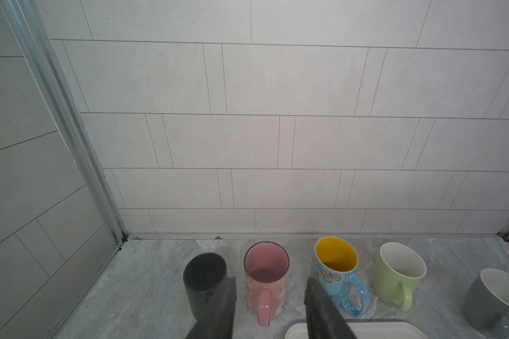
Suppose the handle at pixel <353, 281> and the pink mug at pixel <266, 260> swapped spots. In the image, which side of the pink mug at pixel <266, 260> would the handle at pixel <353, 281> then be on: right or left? left
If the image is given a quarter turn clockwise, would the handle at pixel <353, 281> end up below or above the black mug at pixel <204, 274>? below
